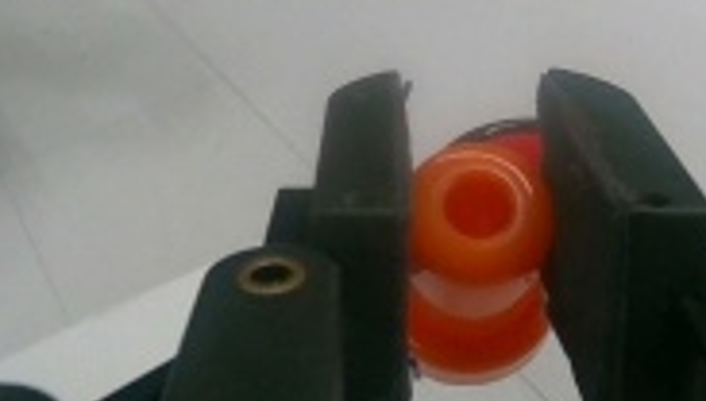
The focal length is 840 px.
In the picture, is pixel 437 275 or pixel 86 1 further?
pixel 86 1

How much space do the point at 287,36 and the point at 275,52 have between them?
0.01 meters

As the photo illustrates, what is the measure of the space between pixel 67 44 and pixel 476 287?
1.106 feet

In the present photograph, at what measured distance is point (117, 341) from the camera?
0.25 meters

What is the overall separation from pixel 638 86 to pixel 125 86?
20.7 cm

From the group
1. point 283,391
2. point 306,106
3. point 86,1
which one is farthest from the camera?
point 86,1

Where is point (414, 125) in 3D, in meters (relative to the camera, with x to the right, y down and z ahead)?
(0.023, -0.028, 0.307)

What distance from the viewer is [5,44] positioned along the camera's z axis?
0.39 m

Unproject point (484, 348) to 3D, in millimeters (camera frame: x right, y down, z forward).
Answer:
(15, 16, 95)

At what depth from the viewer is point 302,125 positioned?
316 mm

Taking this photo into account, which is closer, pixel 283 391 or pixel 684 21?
pixel 283 391

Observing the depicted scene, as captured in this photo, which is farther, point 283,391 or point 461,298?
point 461,298

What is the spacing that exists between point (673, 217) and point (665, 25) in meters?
0.29

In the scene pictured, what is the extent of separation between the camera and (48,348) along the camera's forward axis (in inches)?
9.97

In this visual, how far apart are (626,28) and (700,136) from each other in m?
0.07

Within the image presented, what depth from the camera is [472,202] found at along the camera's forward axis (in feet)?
0.31

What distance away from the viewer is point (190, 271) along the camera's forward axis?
26.8 centimetres

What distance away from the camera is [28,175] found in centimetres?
31.6

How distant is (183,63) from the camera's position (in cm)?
36.0

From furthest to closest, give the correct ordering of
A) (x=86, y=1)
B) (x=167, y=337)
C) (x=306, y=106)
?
1. (x=86, y=1)
2. (x=306, y=106)
3. (x=167, y=337)

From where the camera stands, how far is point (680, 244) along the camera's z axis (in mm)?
72

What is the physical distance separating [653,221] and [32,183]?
0.28m

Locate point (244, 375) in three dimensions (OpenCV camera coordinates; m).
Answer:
(-0.007, 0.012, 0.060)
